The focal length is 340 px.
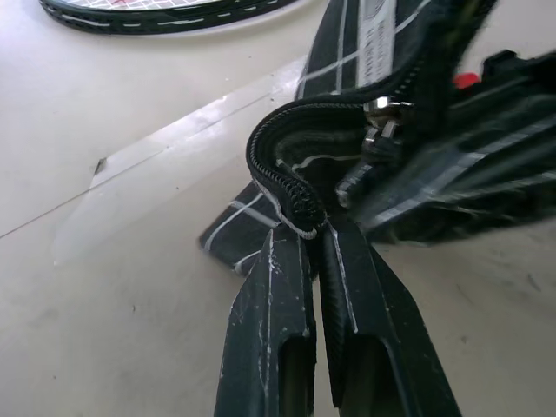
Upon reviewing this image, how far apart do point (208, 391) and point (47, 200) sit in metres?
0.144

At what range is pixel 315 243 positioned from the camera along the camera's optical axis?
80 millimetres

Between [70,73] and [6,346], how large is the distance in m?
0.224

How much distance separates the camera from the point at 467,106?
9.6cm

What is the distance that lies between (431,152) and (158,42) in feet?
0.975

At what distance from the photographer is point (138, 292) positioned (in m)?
0.160

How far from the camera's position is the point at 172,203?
0.636 feet

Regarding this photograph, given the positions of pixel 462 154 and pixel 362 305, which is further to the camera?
pixel 462 154

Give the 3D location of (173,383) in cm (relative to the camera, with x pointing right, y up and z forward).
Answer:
(-4.2, -7.0, 13.5)

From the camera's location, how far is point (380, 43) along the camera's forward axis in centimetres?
11.3

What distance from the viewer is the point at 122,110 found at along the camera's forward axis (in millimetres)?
247

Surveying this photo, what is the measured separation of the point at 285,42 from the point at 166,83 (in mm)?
118

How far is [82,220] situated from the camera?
0.186 meters

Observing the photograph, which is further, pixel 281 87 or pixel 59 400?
pixel 281 87

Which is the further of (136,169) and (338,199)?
(136,169)

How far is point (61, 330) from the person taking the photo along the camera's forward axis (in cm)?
14.8

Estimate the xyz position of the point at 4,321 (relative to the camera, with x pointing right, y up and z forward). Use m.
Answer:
(-0.122, -0.050, 0.151)

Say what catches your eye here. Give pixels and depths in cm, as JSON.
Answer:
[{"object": "zipper", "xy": [287, 186], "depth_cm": 8.5}]
